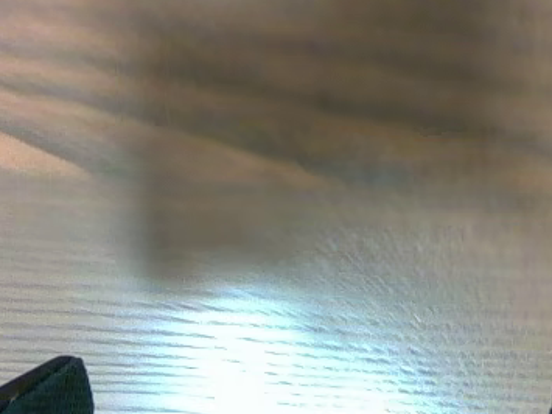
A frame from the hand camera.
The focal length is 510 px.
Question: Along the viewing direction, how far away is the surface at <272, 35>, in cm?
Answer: about 14.9 centimetres

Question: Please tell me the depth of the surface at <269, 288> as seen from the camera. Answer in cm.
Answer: about 15.6 centimetres

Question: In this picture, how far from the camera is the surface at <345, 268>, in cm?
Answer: about 15.4 centimetres

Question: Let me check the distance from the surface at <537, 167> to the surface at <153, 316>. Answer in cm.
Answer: about 12.6 centimetres

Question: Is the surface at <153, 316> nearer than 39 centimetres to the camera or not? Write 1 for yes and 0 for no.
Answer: 1

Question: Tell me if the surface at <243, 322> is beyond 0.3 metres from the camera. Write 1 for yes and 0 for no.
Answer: 0

